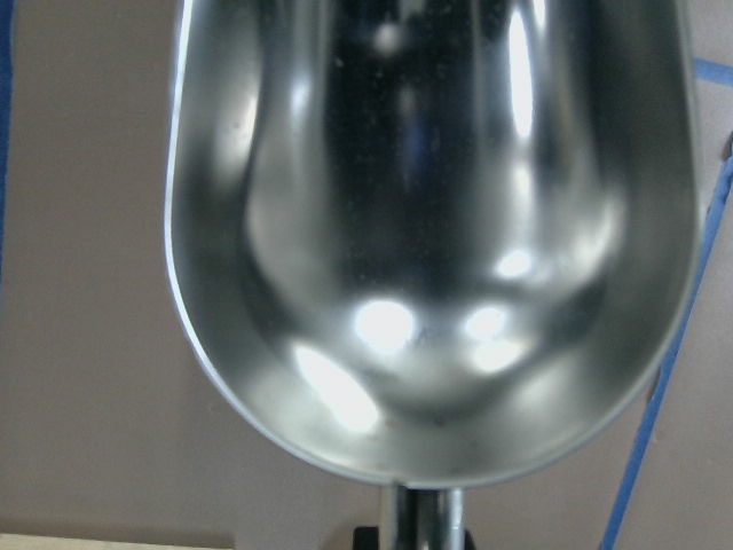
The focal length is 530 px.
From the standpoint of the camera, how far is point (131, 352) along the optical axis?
0.30 meters

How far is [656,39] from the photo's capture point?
105 millimetres

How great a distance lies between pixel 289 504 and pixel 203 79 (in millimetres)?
293

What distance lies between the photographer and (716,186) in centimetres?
31.5

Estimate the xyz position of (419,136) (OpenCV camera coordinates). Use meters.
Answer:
(0.011, -0.028, 0.110)

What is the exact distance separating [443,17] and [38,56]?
0.770 feet

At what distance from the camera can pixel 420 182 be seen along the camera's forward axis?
0.11 m

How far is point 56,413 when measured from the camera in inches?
11.84

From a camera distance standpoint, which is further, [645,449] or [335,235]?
[645,449]

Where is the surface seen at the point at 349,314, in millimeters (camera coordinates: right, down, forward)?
(-4, 8, 105)

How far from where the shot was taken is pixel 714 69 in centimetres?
29.8

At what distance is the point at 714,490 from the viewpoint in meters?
0.37

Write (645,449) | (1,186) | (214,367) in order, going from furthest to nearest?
(645,449) → (1,186) → (214,367)

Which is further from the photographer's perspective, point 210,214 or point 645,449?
point 645,449

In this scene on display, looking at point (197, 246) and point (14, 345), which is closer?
point (197, 246)

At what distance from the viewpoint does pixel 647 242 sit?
0.346ft

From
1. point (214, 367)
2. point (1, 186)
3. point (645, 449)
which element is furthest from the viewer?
point (645, 449)

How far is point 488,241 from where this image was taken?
0.11m

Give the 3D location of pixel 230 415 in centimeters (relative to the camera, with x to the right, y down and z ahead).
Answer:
(-8.1, 8.4, 31.3)

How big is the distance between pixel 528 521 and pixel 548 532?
17 millimetres

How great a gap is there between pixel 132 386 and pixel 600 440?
0.965 feet

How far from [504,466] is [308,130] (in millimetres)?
74
